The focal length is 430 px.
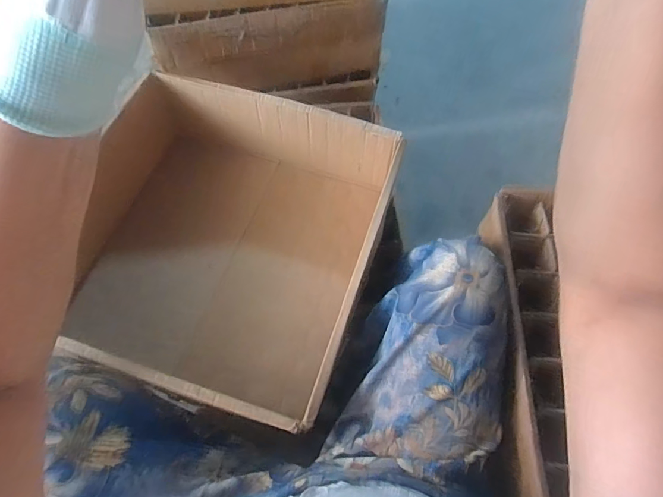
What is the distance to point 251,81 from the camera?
103.2 cm

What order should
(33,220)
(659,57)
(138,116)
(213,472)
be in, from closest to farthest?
(659,57), (33,220), (213,472), (138,116)

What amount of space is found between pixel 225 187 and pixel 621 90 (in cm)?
85.5

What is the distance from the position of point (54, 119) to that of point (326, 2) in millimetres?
895

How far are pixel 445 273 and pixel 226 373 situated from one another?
1.409 feet

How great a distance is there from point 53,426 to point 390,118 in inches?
42.73

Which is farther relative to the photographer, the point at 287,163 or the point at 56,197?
the point at 287,163

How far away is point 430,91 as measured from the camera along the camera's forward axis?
1.312 meters

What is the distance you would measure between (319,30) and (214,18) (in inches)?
9.09

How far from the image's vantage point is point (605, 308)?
0.779 ft

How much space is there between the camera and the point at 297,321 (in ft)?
2.638

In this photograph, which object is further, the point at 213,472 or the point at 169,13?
the point at 169,13

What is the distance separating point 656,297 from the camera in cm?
22.0

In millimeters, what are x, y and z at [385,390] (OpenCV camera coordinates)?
(74, 195, 582)

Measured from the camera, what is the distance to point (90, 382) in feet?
1.849

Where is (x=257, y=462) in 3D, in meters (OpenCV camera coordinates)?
(-0.102, 0.296, 0.592)

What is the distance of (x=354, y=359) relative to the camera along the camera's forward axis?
0.770 metres

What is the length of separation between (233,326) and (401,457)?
399 millimetres

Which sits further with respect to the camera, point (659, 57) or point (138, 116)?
point (138, 116)

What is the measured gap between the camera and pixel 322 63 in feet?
3.449

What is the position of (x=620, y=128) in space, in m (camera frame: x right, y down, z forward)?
(0.130, -0.054, 0.190)

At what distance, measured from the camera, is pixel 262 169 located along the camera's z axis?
3.221ft

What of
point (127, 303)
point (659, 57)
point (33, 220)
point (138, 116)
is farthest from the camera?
point (138, 116)
